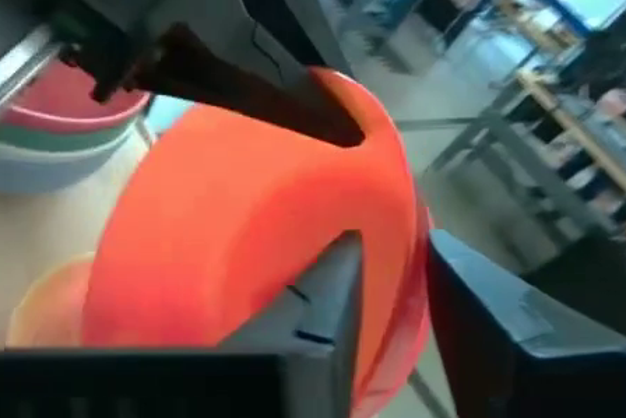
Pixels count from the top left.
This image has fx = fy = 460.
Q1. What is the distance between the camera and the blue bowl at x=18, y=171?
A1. 302 millimetres.

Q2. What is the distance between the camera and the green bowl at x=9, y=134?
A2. 280 millimetres.

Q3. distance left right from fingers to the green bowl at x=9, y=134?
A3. 228 millimetres to the left.

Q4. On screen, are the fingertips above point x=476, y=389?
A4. Yes.

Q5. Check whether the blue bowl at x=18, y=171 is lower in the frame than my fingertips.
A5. No.

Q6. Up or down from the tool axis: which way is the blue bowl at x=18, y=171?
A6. Down.

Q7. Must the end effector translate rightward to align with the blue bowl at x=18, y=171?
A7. No.

